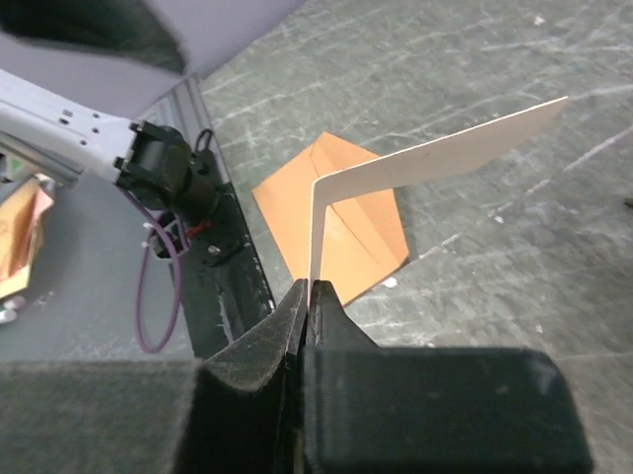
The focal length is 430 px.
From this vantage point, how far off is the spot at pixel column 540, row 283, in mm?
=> Around 380 millimetres
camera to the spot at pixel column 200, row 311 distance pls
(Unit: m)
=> Around 0.542 metres
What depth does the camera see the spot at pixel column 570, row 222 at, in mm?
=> Around 388 millimetres
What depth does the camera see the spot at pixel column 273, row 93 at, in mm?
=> Around 655 millimetres
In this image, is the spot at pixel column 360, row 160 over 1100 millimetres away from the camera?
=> No
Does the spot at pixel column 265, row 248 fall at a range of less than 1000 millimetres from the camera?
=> Yes
